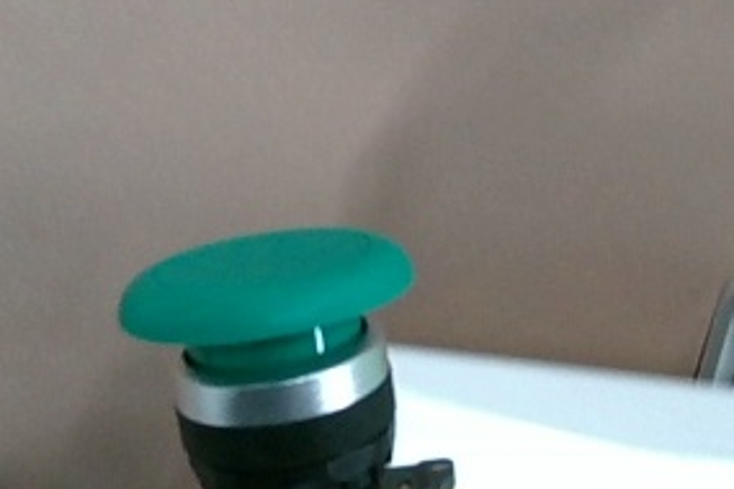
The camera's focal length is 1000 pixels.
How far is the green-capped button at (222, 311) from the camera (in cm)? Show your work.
Physical size ~ 4.2 cm
Opposite edges: (123, 325), (408, 287)
Size in the image = sqrt((408 - 123)**2 + (325 - 287)**2) = 288 px
Depth = focal length * physical size / size in the image = 1000 * 4.2 / 288 = 14.6 cm
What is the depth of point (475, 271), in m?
0.33
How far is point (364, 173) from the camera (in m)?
0.32
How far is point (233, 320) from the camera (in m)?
0.13
